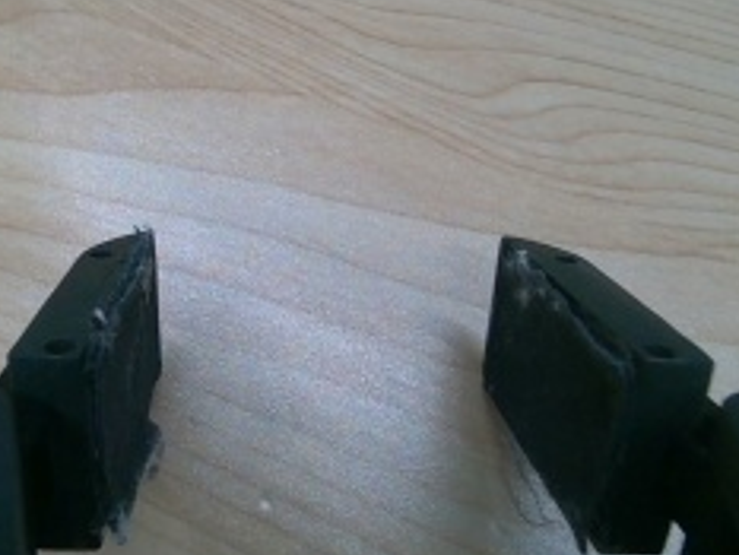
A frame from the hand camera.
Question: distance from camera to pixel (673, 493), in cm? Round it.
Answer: 7 centimetres

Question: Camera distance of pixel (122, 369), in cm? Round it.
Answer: 7 centimetres

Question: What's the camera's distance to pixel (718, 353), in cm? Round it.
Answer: 12 centimetres

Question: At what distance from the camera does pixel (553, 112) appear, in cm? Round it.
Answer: 14 centimetres

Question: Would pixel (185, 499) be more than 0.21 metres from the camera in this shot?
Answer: no

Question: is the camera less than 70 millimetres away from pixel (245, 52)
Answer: no

